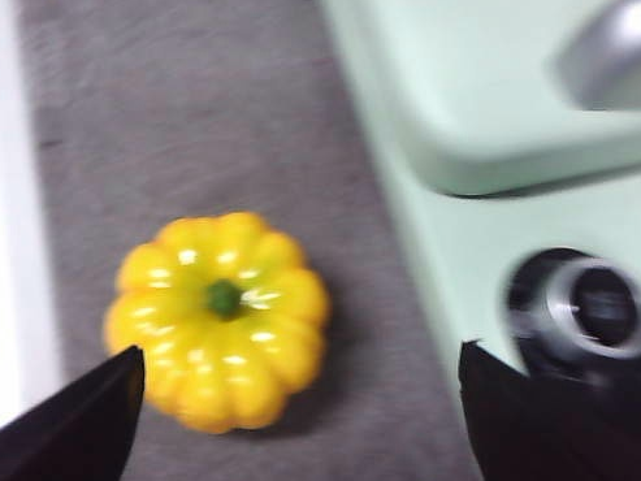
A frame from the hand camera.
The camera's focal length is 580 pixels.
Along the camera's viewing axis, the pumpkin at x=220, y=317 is 20.5 centimetres out.
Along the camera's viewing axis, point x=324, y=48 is 30.4 centimetres out.
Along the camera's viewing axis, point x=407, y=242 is 22.7 centimetres out.
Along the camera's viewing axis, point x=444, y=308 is 20.9 centimetres out.
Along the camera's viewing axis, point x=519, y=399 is 9.6 centimetres out.
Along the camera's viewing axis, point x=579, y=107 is 19.9 centimetres out.
